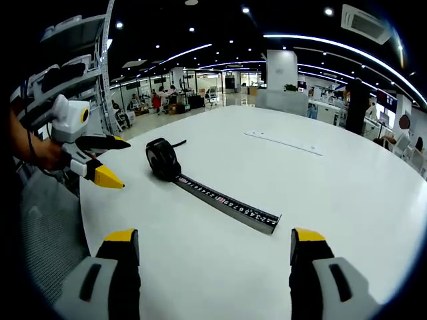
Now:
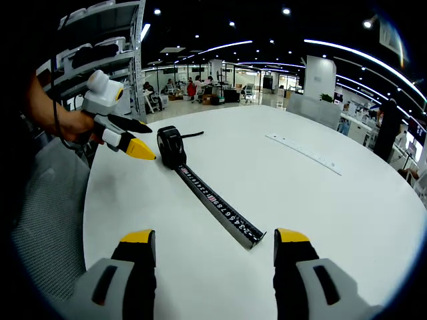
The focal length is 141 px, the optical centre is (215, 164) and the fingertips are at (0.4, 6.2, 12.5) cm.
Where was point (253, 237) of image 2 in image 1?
[271, 223]
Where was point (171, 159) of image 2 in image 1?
[166, 172]
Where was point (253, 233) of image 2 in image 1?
[271, 219]
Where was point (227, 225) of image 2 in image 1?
[242, 219]
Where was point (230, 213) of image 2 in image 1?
[243, 208]
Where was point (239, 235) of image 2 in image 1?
[257, 224]
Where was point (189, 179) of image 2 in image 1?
[191, 187]
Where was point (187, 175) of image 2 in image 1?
[188, 184]
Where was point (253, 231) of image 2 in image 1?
[270, 217]
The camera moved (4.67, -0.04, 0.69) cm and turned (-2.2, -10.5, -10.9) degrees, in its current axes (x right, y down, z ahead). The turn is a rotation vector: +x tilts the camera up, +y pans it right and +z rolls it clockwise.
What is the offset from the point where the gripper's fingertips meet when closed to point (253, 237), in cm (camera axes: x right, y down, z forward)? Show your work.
Same point in image 1: (271, 223)
Lens distortion: significant, but it mostly cancels in the depth
Corrected for the turn = (271, 223) rotated by (2.2, 10.5, 10.9) degrees = (289, 234)
Shift in x = 289 - 253 = 36 px
Pixels from centre = 289 - 215 = 74 px
Depth = (focal length * move right - pixels from centre * move ahead) / shift = (141 * 4.67 - 74 * 0.69) / 36 = (658.47 - 51.06) / 36 = 607.41 / 36 = 16.9 cm
Right of the camera ~ 5.0 cm
Down from the camera ~ 9.9 cm
From the fingertips = (right, down, depth) - fingertips = (5.0, 9.9, 16.9) - (0.4, 6.2, 12.5) = (4.6, 3.7, 4.4) cm
If I closed now, would that point be between the fingertips? no
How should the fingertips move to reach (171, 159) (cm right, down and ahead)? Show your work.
Same point in image 1: (166, 172)
Lens distortion: small
Corrected for the turn = (166, 172) rotated by (2.2, 10.5, 10.9) degrees = (193, 160)
Shift in x = 193 - 171 = 22 px
Pixels from centre = 193 - 215 = -22 px
Depth = (focal length * move right - pixels from centre * move ahead) / shift = (141 * 4.67 - (-22) * 0.69) / 22 = (658.47 - (-15.18)) / 22 = 673.65 / 22 = 30.6 cm
Right of the camera ~ -9.9 cm
Down from the camera ~ -1.2 cm
From the fingertips = (right, down, depth) - fingertips = (-9.9, -1.2, 30.6) - (0.4, 6.2, 12.5) = (-10.3, -7.4, 18.1) cm
If I closed now, would that point be between the fingertips? no
